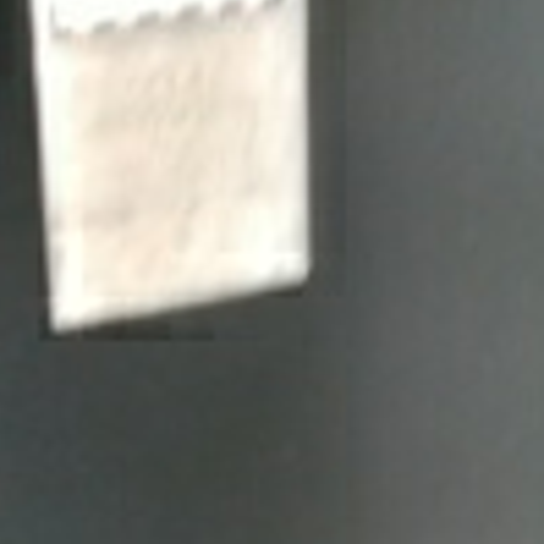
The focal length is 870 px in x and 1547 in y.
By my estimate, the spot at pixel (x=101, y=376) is 13.1cm from the camera.
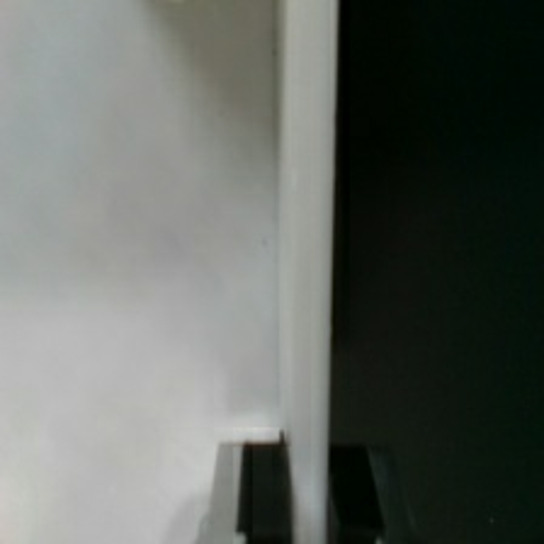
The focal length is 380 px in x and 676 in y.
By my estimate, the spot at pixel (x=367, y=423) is 10.7cm from the camera.
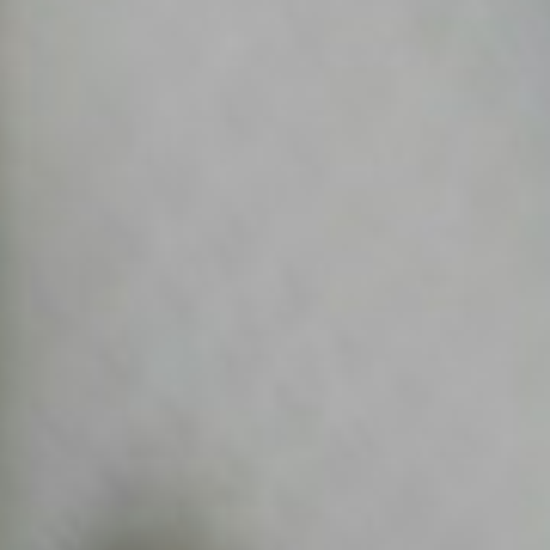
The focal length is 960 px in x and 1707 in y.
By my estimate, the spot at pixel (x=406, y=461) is 14.7cm from the camera.
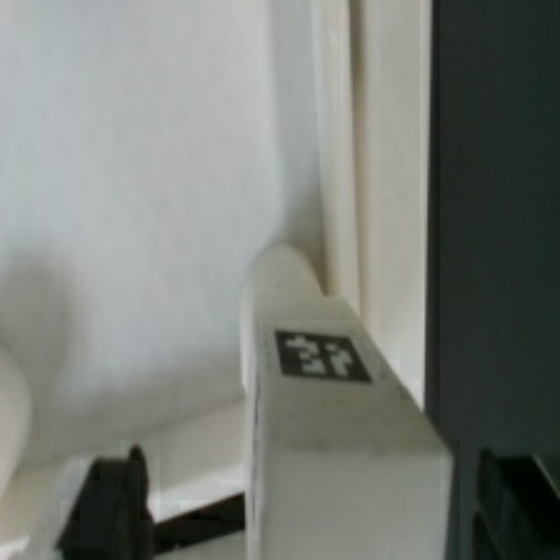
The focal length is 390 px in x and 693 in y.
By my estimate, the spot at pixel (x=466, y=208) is 16.3cm from the camera.
